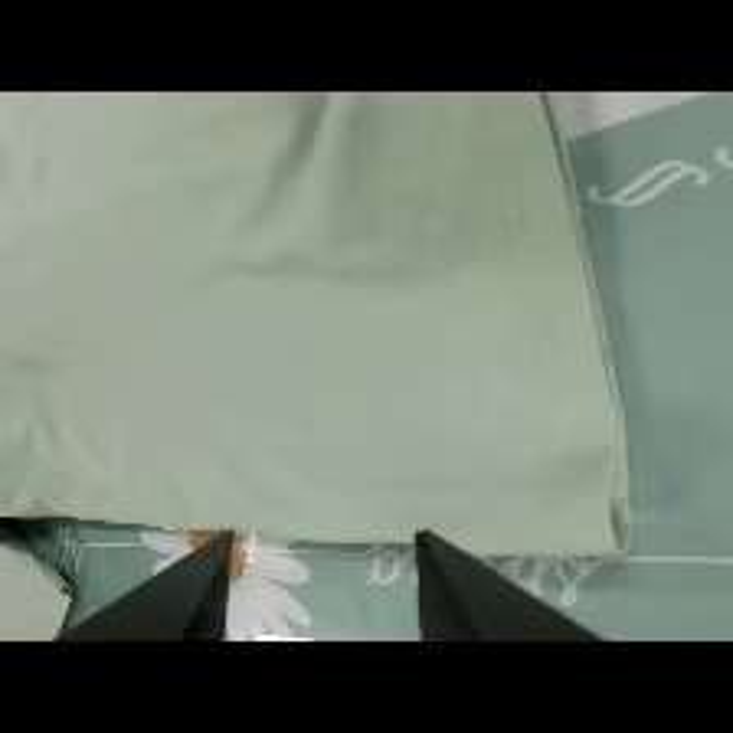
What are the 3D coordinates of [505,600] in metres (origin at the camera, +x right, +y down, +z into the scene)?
(0.037, 0.038, 0.148)

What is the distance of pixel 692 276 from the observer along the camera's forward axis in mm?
216

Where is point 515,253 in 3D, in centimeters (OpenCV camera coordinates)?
(6.5, -5.1, 24.9)

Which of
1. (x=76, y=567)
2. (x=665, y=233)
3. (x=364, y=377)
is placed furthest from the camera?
(x=76, y=567)

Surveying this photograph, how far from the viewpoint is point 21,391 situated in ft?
1.475

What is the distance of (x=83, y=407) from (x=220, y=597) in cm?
27.2

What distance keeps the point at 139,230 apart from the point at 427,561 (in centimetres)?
23.8

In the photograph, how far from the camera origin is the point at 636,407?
0.766ft

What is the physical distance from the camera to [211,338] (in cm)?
34.5

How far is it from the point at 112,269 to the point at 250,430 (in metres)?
0.110

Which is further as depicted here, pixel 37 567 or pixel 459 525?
pixel 37 567

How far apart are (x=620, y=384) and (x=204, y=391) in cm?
19.2

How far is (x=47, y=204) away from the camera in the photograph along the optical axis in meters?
0.388

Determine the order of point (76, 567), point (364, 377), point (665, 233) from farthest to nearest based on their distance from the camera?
1. point (76, 567)
2. point (364, 377)
3. point (665, 233)

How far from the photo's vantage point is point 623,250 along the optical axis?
0.736 feet

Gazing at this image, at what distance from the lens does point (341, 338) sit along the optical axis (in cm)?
30.0

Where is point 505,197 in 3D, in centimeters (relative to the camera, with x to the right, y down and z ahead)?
(6.1, -6.8, 24.5)

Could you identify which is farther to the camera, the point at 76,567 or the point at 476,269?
the point at 76,567

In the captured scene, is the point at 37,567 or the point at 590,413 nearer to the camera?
the point at 590,413

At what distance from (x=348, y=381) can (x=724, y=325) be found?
5.44 inches

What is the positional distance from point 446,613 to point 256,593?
221 millimetres

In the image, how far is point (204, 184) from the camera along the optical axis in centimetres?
31.9

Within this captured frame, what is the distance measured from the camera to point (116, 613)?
0.140 m
